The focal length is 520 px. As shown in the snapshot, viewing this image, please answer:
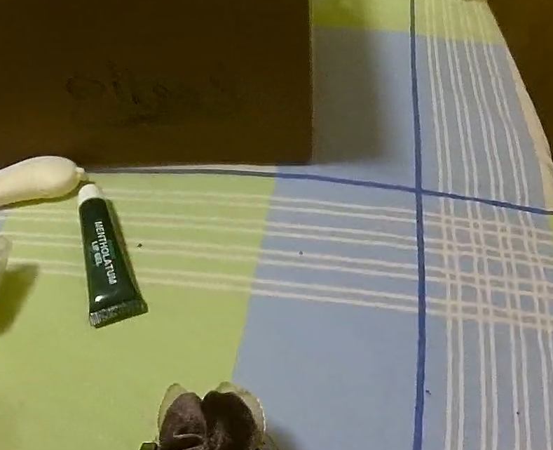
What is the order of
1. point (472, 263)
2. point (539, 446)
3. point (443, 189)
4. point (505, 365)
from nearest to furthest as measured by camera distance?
point (539, 446), point (505, 365), point (472, 263), point (443, 189)

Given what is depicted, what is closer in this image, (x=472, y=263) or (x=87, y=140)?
(x=472, y=263)

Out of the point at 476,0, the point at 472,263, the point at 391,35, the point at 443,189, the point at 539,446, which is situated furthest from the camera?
the point at 476,0

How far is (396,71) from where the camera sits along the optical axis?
1.071ft

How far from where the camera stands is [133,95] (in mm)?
244

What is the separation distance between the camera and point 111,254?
0.229m

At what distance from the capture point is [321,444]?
17.9 centimetres

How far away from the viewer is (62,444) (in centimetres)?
18.0

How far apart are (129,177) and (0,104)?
83mm

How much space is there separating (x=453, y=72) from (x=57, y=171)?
0.252 metres

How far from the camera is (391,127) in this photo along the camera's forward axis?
0.289 metres

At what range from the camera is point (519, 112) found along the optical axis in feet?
0.974

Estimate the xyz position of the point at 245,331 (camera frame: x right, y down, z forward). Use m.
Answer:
(-0.012, 0.043, 0.211)

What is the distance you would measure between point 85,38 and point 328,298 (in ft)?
0.517

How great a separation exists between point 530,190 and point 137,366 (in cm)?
21.2

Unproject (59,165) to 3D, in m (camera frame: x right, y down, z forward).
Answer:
(-0.116, -0.036, 0.268)

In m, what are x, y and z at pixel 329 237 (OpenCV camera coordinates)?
(0.024, 0.005, 0.240)

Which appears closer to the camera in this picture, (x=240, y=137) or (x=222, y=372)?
(x=222, y=372)

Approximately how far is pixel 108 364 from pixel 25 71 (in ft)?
0.489

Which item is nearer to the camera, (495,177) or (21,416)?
(21,416)

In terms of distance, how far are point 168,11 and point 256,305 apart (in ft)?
0.429

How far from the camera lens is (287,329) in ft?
0.690

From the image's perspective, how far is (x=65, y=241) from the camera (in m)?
0.249
